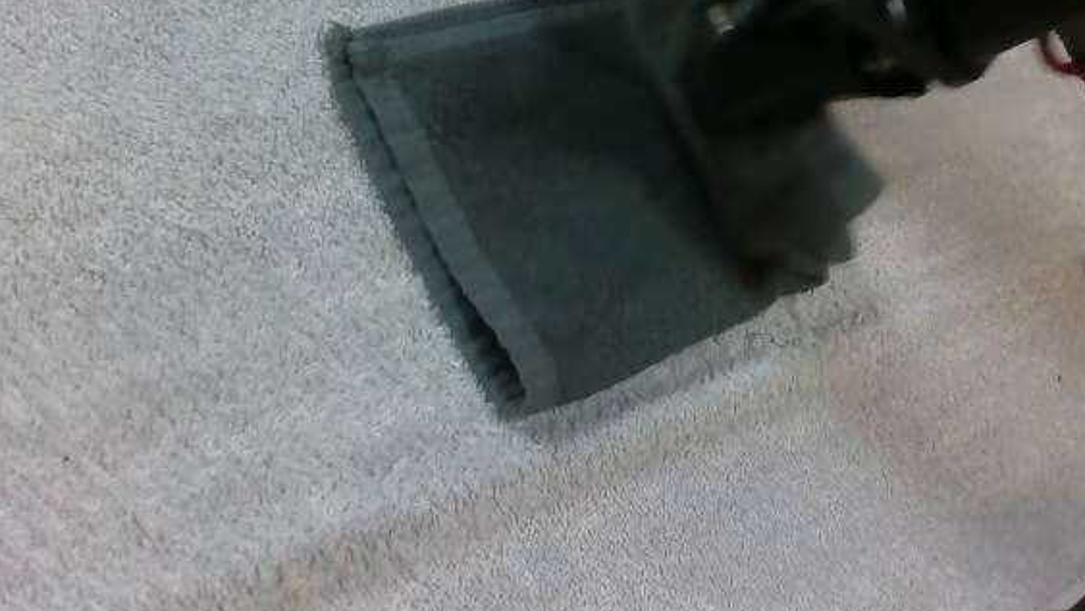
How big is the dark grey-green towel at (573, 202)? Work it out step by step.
Real size ≈ 14.1 cm
Opposite edges: (471, 6), (656, 361)
Apparent size = √((656 − 471)² + (361 − 6)²) = 400 px
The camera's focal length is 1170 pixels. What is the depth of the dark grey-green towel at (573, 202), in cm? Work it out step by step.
Depth = focal length × real size ÷ apparent size = 1170 × 14.1 ÷ 400 = 41.2 cm
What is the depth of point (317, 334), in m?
0.349
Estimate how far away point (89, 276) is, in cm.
31.8
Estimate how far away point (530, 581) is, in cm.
36.2
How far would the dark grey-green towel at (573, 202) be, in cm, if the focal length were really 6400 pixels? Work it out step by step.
Depth = focal length × real size ÷ apparent size = 6400 × 14.1 ÷ 400 = 225.6 cm
